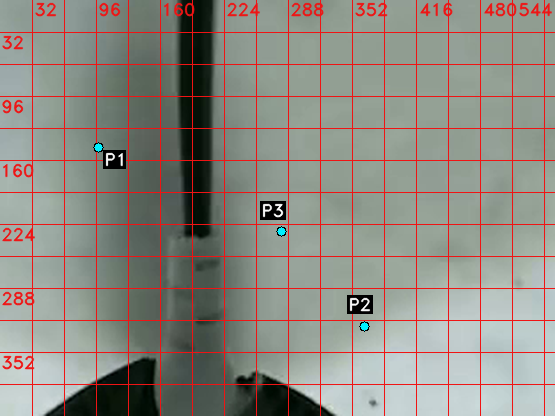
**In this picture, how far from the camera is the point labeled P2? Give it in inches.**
5.2

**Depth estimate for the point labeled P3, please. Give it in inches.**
4.7

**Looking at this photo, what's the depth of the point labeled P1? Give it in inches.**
4.3

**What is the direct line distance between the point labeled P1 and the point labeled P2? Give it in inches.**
2.1

